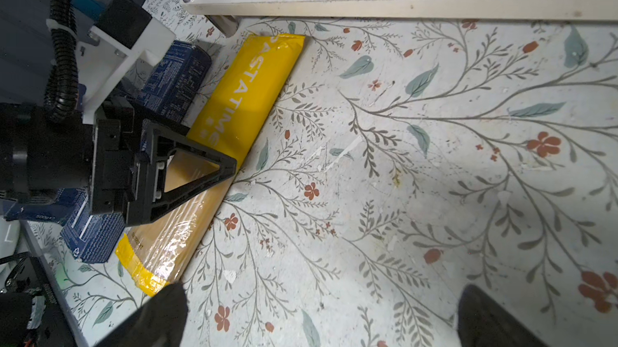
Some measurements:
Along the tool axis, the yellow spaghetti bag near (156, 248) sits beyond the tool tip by 13.2 centimeters.
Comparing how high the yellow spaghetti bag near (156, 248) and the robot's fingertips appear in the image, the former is higher.
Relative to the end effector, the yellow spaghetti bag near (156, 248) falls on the left.
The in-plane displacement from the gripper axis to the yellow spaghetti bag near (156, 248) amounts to 16.2 centimeters to the left and 11.5 centimeters down.
